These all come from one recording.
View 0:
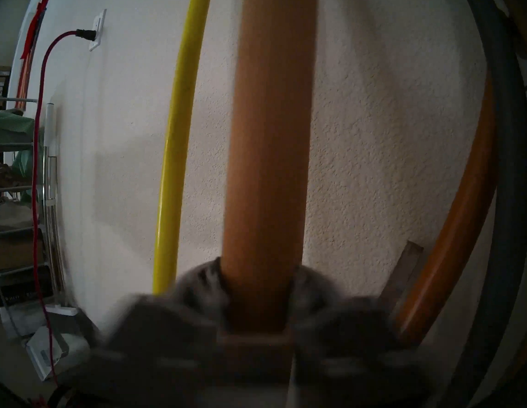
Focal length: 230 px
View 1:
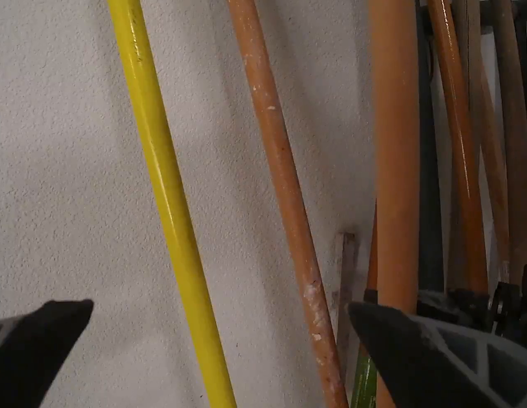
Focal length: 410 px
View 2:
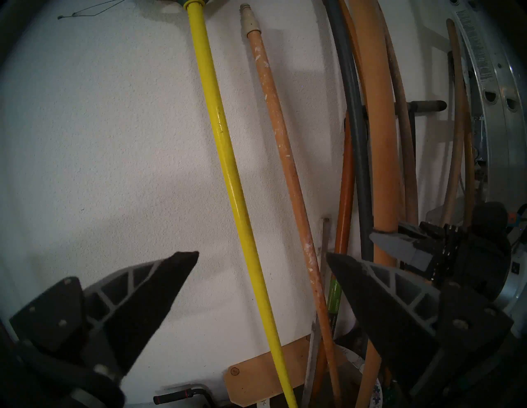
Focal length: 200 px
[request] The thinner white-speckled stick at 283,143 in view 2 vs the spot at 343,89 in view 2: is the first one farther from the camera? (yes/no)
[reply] no
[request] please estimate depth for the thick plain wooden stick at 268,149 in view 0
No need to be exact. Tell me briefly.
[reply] Roughly 88 millimetres.
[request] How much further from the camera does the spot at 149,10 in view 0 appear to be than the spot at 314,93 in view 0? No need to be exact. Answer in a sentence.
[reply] The spot at 149,10 in view 0 is farther by 119 millimetres.
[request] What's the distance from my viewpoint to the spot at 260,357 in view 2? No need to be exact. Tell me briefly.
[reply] Somewhere near 599 millimetres.
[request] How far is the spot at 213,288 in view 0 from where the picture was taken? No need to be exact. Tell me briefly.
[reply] About 92 millimetres from the camera.
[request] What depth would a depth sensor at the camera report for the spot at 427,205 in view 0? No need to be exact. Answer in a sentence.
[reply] The spot at 427,205 in view 0 sits about 223 millimetres away.
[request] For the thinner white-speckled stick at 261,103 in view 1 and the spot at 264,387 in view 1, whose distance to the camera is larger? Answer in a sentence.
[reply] I think the spot at 264,387 in view 1.
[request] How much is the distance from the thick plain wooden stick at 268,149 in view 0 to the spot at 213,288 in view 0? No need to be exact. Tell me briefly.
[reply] Around 62 millimetres.
